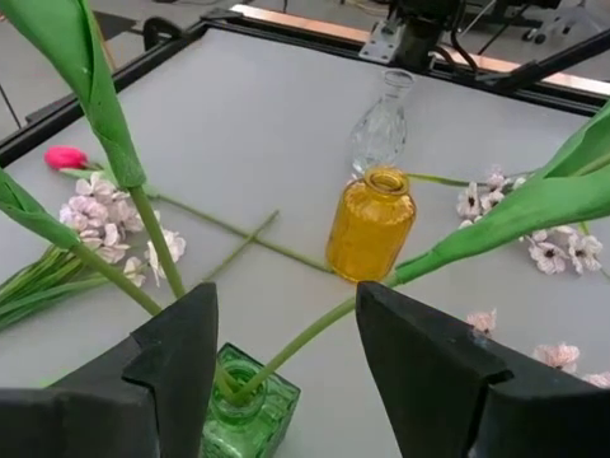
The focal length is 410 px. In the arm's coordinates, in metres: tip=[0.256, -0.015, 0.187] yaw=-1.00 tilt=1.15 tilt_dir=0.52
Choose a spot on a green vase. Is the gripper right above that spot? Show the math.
Green vase: pixel (245, 406)
Where the gripper would land: below the image
Error right in the image ≈ 0.001 m
Error up in the image ≈ 0.024 m
Image right, in the arm's axes = (cos(yaw), sin(yaw)) = (cos(-1.00), sin(-1.00)) = (0.540, -0.841)
Image up, in the arm's axes = (-sin(yaw), cos(yaw)) = (0.841, 0.540)
Move = error right × image right + error up × image up = 0.001 × (0.540, -0.841) + 0.024 × (0.841, 0.540) = (0.021, 0.012) m
Target = tip + move = (0.256, -0.015) + (0.021, 0.012) = (0.277, -0.003) m
Length of the move = √(0.021² + 0.012²) = 0.024 m
Lined up (within 0.02 m)? 0.024 ≥ 0.02, so no
